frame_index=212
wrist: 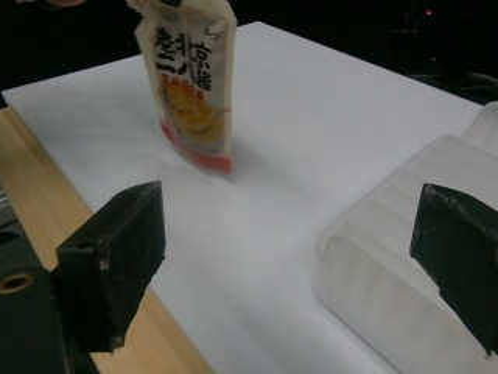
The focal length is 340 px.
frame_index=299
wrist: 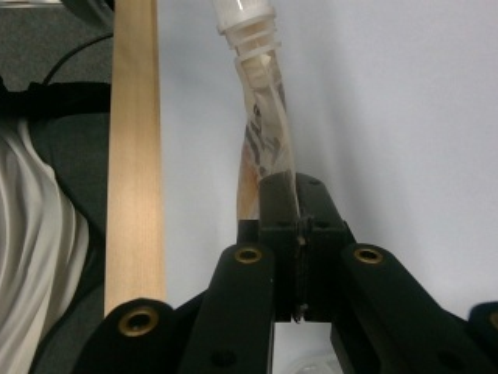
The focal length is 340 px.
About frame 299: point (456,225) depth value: 31.3cm
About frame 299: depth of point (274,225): 8.2cm
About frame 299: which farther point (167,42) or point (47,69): point (47,69)
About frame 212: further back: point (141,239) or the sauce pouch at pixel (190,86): the sauce pouch at pixel (190,86)
